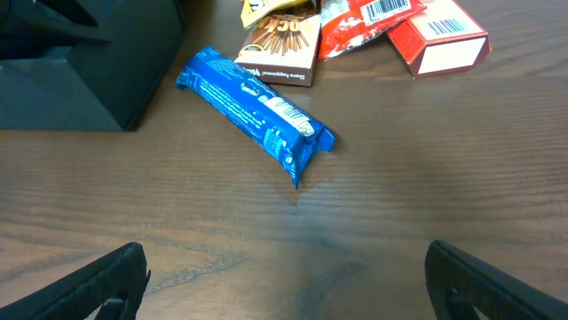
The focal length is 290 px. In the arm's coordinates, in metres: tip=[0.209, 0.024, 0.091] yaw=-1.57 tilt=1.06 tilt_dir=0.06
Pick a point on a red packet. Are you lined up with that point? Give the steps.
Red packet: pixel (356, 19)
Spot straight below the gripper: (297, 313)
Gap right in the image ≈ 0.067 m
Gap up in the image ≈ 0.257 m
Image right, in the arm's axes = (cos(yaw), sin(yaw)) = (cos(-1.57), sin(-1.57)) = (0.001, -1.000)
Image up, in the arm's axes = (-sin(yaw), cos(yaw)) = (1.000, 0.001)
Move = gap right · image right + gap up · image up = 0.067 · (0.001, -1.000) + 0.257 · (1.000, 0.001) = (0.257, -0.067) m
New position = tip + move = (0.209, 0.024) + (0.257, -0.067) = (0.466, -0.043) m
Distance to move = √(0.257² + (-0.067)²) = 0.266 m
Lined up (within 0.02 m)? 0.266 ≥ 0.02, so no
